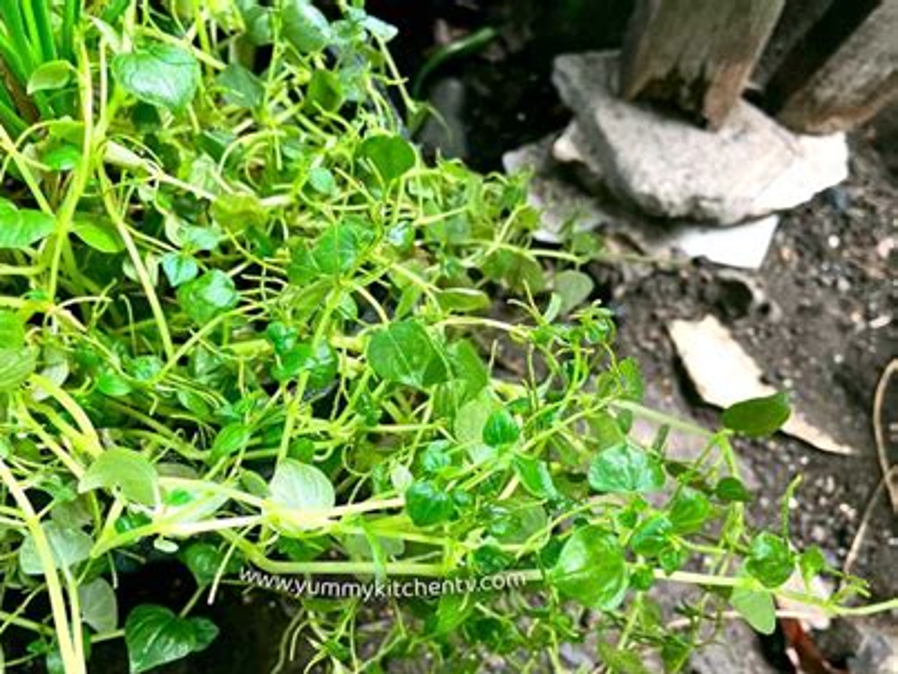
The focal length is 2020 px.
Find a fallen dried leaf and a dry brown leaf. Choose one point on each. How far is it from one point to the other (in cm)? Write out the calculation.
Fallen dried leaf: pixel (733, 376), depth ~ 89.1 cm
Dry brown leaf: pixel (809, 655), depth ~ 82.1 cm
Offset across the image ~ 11.6 cm
Depth offset = 89.1 - 82.1 = 7.0 cm
Distance = sqrt(offset across the image**2 + depth offset**2) = sqrt(11.6**2 + 7.0**2) = 13.5 cm
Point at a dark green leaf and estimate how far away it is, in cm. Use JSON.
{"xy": [164, 637], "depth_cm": 68.6}
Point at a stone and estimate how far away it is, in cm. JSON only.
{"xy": [689, 152], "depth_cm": 89.6}
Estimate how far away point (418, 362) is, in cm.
63.5
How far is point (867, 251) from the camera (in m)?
0.939
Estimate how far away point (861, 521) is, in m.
0.859
